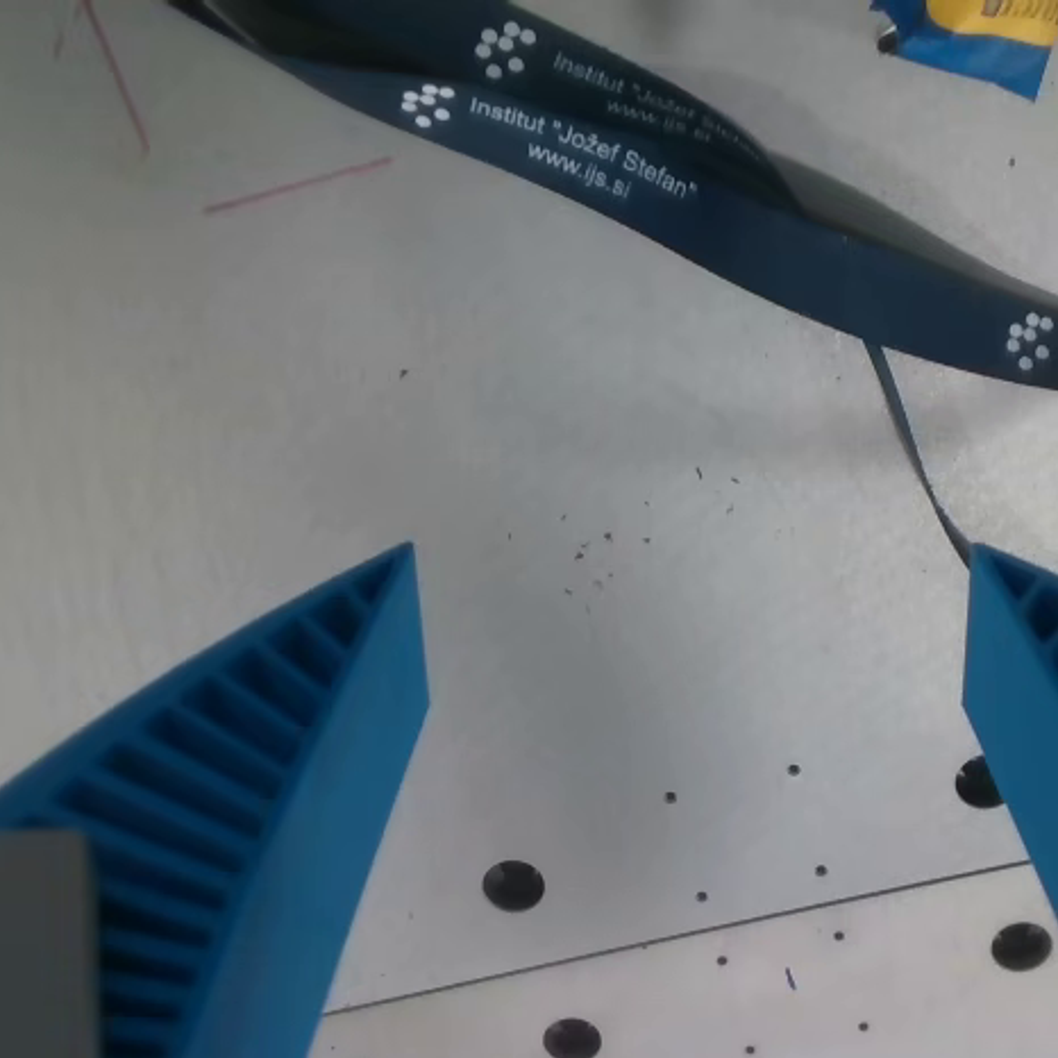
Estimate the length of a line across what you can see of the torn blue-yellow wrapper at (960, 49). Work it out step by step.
Real span ≈ 3.6 cm
Endpoints: (884, 49), (1050, 49)
Apparent span = 1050 - 884 = 166 px
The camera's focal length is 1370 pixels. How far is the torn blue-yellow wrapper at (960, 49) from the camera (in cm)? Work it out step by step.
Distance from the camera = focal length × real span / apparent span = 1370 × 3.6 / 166 = 29.7 cm
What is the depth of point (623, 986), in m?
0.423
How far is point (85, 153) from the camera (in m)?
0.312
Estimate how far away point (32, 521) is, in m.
0.351
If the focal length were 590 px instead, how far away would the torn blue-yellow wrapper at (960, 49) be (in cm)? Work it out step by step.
Distance from the camera = focal length × real span / apparent span = 590 × 3.6 / 166 = 12.8 cm
